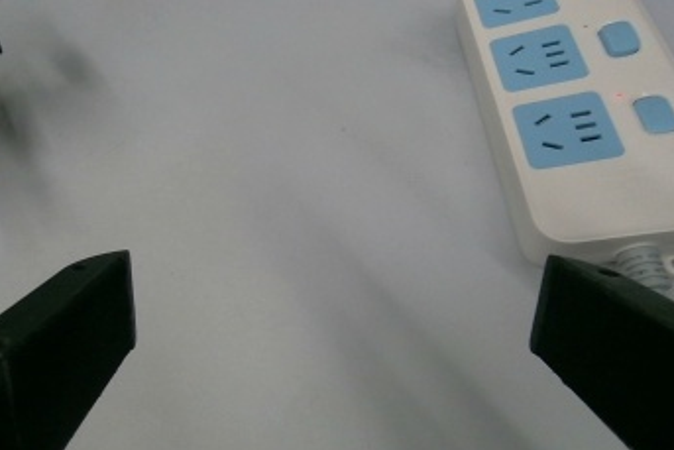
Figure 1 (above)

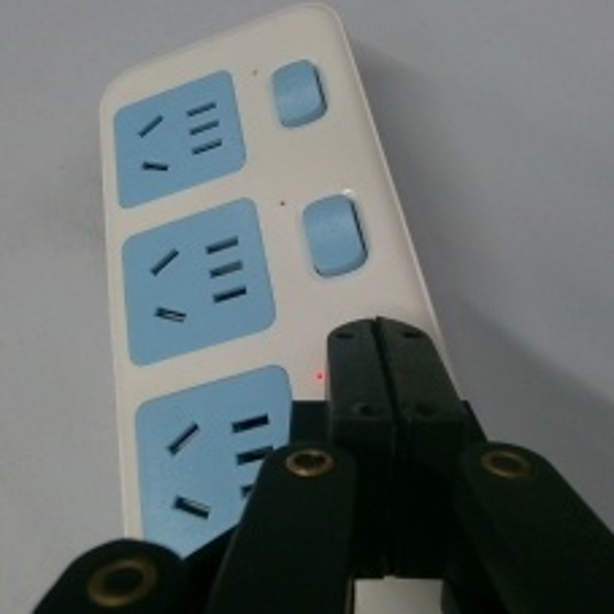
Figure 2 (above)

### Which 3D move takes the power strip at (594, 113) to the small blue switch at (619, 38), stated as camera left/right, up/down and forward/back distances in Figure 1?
right 1.8 cm; up 3.5 cm; forward 1.0 cm

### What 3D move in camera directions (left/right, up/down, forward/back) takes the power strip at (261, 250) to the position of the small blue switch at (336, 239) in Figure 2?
right 1.6 cm; up 0.2 cm; back 0.5 cm

